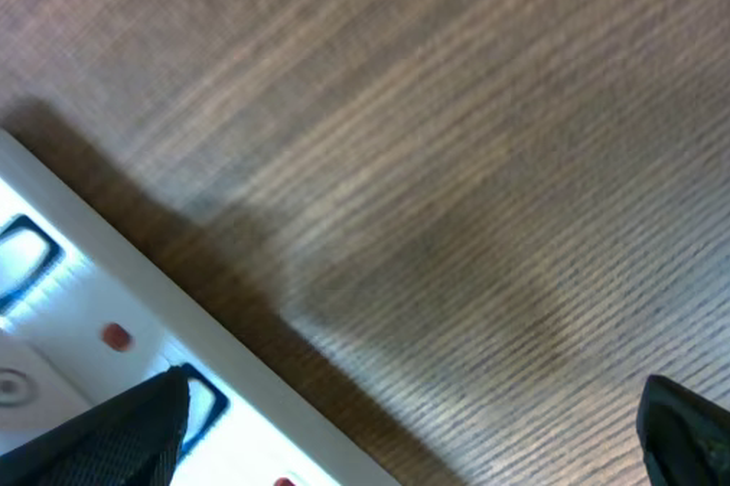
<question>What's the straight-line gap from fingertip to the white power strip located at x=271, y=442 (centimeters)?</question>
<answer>4 centimeters</answer>
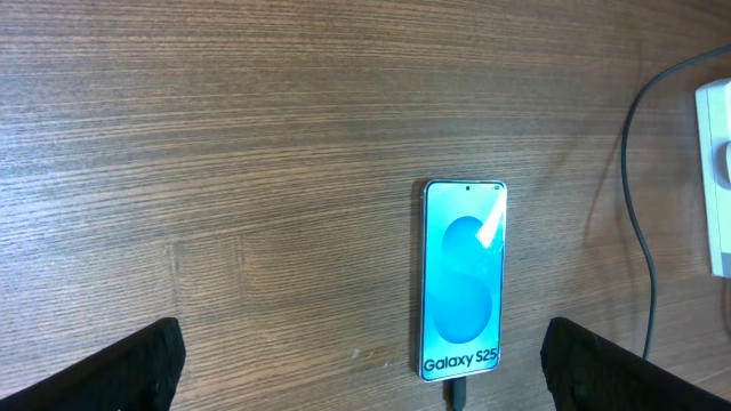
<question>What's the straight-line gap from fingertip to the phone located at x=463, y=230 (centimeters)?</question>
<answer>19 centimeters</answer>
